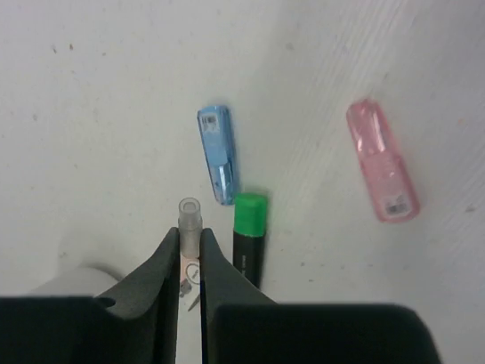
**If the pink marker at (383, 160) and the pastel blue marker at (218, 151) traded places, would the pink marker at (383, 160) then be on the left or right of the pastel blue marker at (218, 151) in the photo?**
left

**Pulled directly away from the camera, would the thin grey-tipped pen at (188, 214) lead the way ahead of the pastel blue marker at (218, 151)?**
no

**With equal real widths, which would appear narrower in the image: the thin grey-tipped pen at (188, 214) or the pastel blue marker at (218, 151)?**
the pastel blue marker

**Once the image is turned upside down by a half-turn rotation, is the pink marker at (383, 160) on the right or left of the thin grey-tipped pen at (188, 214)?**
left

